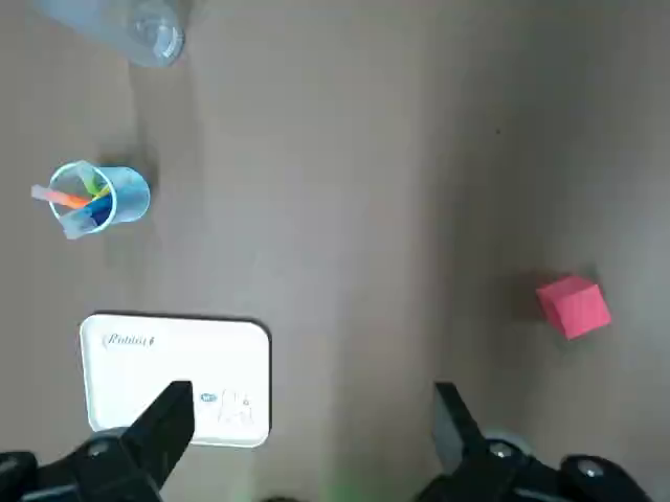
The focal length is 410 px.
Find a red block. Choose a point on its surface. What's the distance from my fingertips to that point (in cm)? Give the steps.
Where the fingertips would meet: at (315, 388), depth ~ 15.6 cm
Red block: at (573, 305), depth ~ 55.3 cm
Forward = object depth - fingertip depth = 55.3 - 15.6 = 39.7 cm
Right of the fingertips ~ 33.3 cm
Down from the fingertips ~ 1.7 cm
Total distance = sqrt(forward**2 + right**2 + down**2) = sqrt(39.7**2 + 33.3**2 + 1.7**2) = 51.8 cm
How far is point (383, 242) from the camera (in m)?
0.60
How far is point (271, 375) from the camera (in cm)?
65.5
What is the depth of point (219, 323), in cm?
63.7
